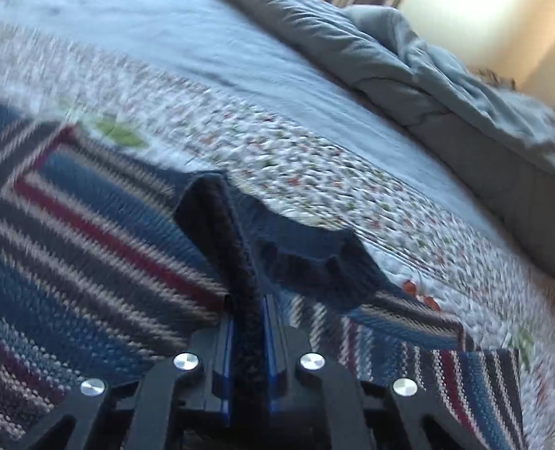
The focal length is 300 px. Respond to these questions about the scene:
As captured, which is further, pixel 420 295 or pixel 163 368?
pixel 420 295

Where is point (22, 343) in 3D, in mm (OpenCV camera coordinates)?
(-130, 61, 104)

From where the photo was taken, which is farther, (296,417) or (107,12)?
(107,12)

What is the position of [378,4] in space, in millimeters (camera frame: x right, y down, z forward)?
(525, -1071, 1120)

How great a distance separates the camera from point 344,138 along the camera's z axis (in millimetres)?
428

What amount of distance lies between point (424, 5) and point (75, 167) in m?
1.733

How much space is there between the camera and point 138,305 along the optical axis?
0.500 ft

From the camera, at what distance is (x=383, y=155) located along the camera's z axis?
45.1cm

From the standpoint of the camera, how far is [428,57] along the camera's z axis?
571 mm

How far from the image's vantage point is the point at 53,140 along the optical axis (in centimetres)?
19.1

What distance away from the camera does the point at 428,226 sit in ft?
1.163

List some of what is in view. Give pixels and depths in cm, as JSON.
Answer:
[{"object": "grey comforter", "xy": [463, 76], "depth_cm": 55.7}, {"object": "ribbed dark blue collar", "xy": [310, 263], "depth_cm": 22.9}]

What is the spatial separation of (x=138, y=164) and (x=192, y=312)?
12.9 centimetres

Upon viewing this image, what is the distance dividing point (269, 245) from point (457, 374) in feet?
0.640

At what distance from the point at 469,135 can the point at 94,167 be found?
625mm

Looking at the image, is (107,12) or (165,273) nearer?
(165,273)

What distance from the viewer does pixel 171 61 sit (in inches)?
15.57

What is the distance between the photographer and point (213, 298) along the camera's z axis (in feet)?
0.580
